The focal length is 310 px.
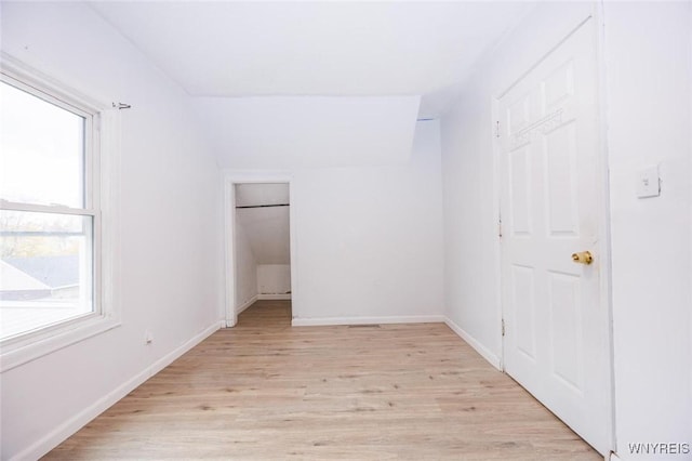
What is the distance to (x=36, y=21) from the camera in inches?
59.5

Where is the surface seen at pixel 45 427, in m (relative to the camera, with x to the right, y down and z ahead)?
(-1.48, 0.97, 1.51)

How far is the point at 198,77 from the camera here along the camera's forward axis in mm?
2600

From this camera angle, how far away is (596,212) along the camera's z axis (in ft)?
4.77

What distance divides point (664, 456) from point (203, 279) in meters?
3.45

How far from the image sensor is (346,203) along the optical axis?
379 cm

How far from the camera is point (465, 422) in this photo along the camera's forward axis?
1703 millimetres

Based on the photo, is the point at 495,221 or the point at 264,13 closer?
the point at 264,13

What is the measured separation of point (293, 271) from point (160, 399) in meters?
1.97

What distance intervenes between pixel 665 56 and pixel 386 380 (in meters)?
2.22

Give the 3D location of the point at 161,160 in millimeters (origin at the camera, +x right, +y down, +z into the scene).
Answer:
(-1520, -575, 2523)

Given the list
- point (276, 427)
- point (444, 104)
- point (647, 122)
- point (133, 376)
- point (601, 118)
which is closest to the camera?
point (647, 122)

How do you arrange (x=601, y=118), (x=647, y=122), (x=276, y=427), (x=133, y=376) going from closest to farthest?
(x=647, y=122), (x=601, y=118), (x=276, y=427), (x=133, y=376)

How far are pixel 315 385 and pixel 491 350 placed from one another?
4.73 ft

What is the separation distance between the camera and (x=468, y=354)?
2686 mm

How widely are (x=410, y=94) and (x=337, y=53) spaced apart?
3.29 ft

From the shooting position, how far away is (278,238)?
5004 millimetres

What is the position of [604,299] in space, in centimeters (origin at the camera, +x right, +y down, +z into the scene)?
(118, 31, 140)

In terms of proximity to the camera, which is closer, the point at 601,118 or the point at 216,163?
the point at 601,118

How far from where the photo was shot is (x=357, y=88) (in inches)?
110

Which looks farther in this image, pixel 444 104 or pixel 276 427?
pixel 444 104

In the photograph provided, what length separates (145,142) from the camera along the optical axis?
2316 millimetres

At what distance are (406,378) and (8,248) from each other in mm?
2412
